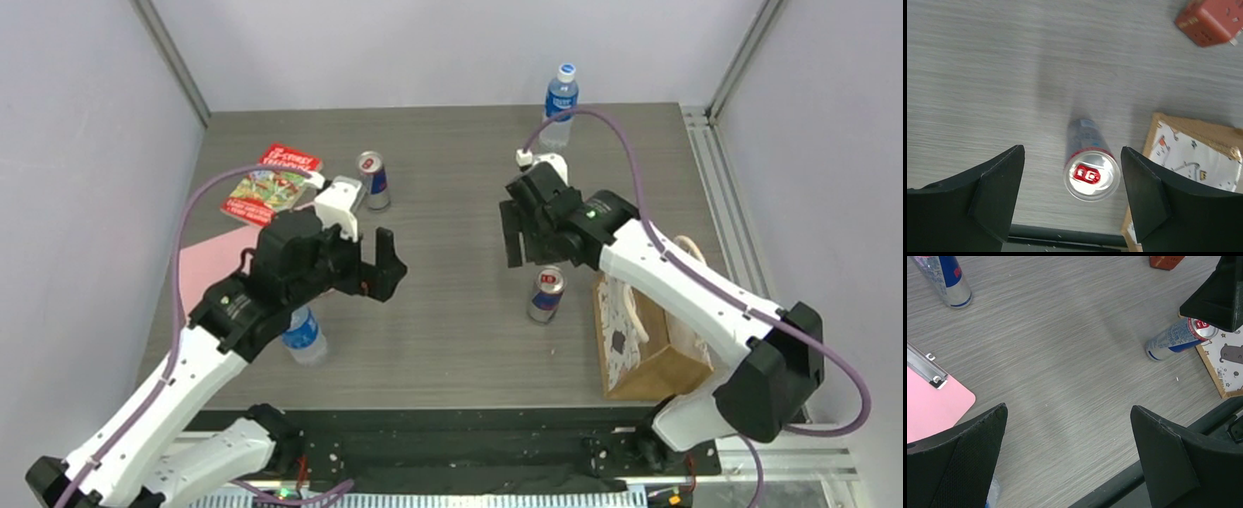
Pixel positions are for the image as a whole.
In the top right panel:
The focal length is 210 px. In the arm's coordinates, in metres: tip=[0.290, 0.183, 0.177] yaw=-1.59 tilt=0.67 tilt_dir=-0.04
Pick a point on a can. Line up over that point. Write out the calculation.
Can: pixel (1091, 175)
Spot straight below the gripper: (1071, 116)
Error right in the picture ≈ 0.018 m
Error up in the picture ≈ -0.034 m
Picture right, in the arm's axes = (cos(yaw), sin(yaw)) = (cos(-1.59), sin(-1.59)) = (-0.019, -1.000)
Picture up, in the arm's axes = (-sin(yaw), cos(yaw)) = (1.000, -0.019)
Move = error right · picture right + error up · picture up = 0.018 · (-0.019, -1.000) + (-0.034) · (1.000, -0.019) = (-0.034, -0.017) m
Goal = tip + move = (0.290, 0.183) + (-0.034, -0.017) = (0.256, 0.166) m
Length of the move = √((-0.034)² + (-0.017)²) = 0.038 m
Lined up already (within 0.02 m)? 0.038 ≥ 0.02, so no
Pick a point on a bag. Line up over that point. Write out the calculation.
Bag: pixel (1193, 158)
Spot straight below the gripper: (1071, 116)
Error right in the picture ≈ 0.133 m
Error up in the picture ≈ -0.030 m
Picture right, in the arm's axes = (cos(yaw), sin(yaw)) = (cos(-1.59), sin(-1.59)) = (-0.019, -1.000)
Picture up, in the arm's axes = (-sin(yaw), cos(yaw)) = (1.000, -0.019)
Move = error right · picture right + error up · picture up = 0.133 · (-0.019, -1.000) + (-0.030) · (1.000, -0.019) = (-0.033, -0.132) m
Goal = tip + move = (0.290, 0.183) + (-0.033, -0.132) = (0.257, 0.051) m
Length of the move = √((-0.033)² + (-0.132)²) = 0.136 m
Lined up already (within 0.02 m)? 0.136 ≥ 0.02, so no
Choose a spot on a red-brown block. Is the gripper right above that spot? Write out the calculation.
Red-brown block: pixel (1212, 21)
Spot straight below the gripper: (1071, 116)
Error right in the picture ≈ 0.159 m
Error up in the picture ≈ 0.119 m
Picture right, in the arm's axes = (cos(yaw), sin(yaw)) = (cos(-1.59), sin(-1.59)) = (-0.019, -1.000)
Picture up, in the arm's axes = (-sin(yaw), cos(yaw)) = (1.000, -0.019)
Move = error right · picture right + error up · picture up = 0.159 · (-0.019, -1.000) + 0.119 · (1.000, -0.019) = (0.116, -0.161) m
Goal = tip + move = (0.290, 0.183) + (0.116, -0.161) = (0.406, 0.022) m
Length of the move = √(0.116² + (-0.161)²) = 0.198 m
Lined up (within 0.02 m)? 0.198 ≥ 0.02, so no
